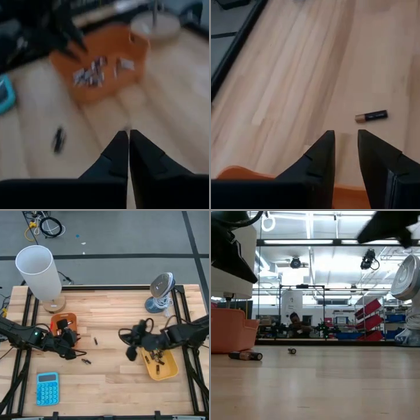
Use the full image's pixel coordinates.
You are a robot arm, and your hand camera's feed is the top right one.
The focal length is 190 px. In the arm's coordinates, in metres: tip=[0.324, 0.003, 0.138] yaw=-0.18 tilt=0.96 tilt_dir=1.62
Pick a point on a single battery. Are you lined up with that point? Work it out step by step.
Single battery: pixel (372, 116)
Going straight down, the gripper lands at: (372, 183)
Gap right in the picture ≈ 0.011 m
Gap up in the picture ≈ 0.081 m
Picture right, in the arm's axes = (cos(yaw), sin(yaw)) = (cos(-0.18), sin(-0.18)) = (0.984, -0.179)
Picture up, in the arm's axes = (-sin(yaw), cos(yaw)) = (0.179, 0.984)
Move = gap right · picture right + gap up · picture up = 0.011 · (0.984, -0.179) + 0.081 · (0.179, 0.984) = (0.025, 0.078) m
Goal = tip + move = (0.324, 0.003) + (0.025, 0.078) = (0.349, 0.081) m
Distance to move = √(0.025² + 0.078²) = 0.082 m
Lined up (within 0.02 m)? 0.082 ≥ 0.02, so no
